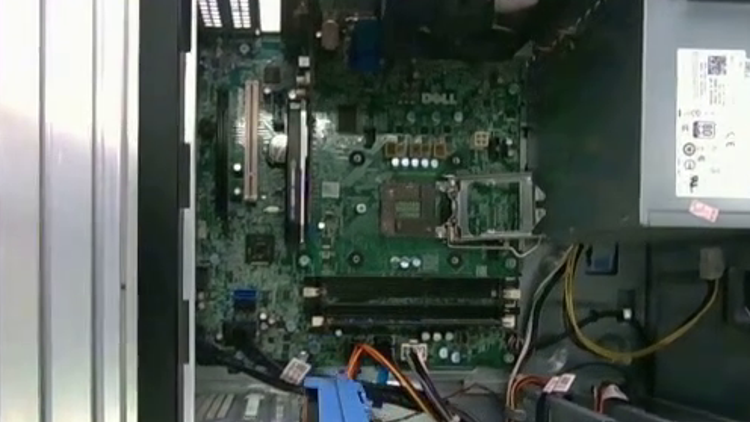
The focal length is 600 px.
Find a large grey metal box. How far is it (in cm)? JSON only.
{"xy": [660, 121], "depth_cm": 31.4}
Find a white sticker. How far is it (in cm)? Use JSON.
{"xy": [715, 79], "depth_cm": 31.4}
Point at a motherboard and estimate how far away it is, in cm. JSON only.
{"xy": [366, 207], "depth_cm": 44.9}
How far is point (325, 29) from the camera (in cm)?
41.8
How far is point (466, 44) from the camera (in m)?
0.373
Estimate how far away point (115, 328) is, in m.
0.460
